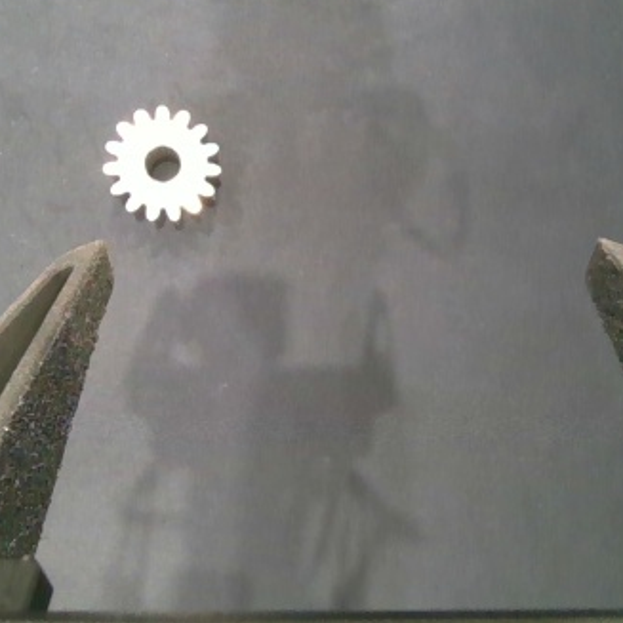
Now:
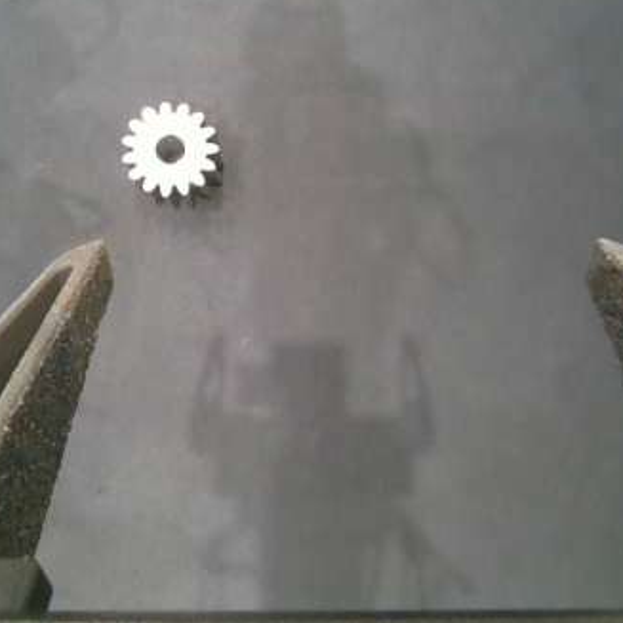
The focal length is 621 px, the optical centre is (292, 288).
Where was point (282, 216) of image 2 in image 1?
[281, 249]
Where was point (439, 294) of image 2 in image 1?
[440, 355]
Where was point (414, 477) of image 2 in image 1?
[388, 546]
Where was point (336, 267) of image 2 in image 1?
[333, 314]
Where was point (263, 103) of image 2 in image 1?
[274, 115]
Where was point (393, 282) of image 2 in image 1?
[393, 337]
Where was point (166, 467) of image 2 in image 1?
[119, 517]
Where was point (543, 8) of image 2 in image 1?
[597, 49]
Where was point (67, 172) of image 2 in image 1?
[33, 166]
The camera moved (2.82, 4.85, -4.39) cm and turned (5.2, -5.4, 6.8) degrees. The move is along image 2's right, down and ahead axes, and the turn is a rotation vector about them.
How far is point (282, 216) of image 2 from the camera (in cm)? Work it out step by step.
Match in image 1: (281, 249)
Lens distortion: small
Without the rotation = (281, 249) rotated by (-5.2, 5.4, -6.8) degrees = (338, 303)
Shift in y = 303 − 216 = 87 px
Pixels from centre = 303 − 288 = 15 px
Depth = (focal length × move down − pixels from centre × move ahead) / shift = (621 × 4.85 − 15 × (-4.39)) / 87 = (3011.85 − (-65.85)) / 87 = 3077.7 / 87 = 35.4 cm
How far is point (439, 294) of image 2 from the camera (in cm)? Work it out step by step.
Match in image 1: (440, 355)
Lens distortion: small
Without the rotation = (440, 355) rotated by (-5.2, 5.4, -6.8) degrees = (516, 393)
Shift in y = 393 − 294 = 99 px
Pixels from centre = 393 − 288 = 105 px
Depth = (focal length × move down − pixels from centre × move ahead) / shift = (621 × 4.85 − 105 × (-4.39)) / 99 = (3011.85 − (-460.95)) / 99 = 3472.8 / 99 = 35.1 cm
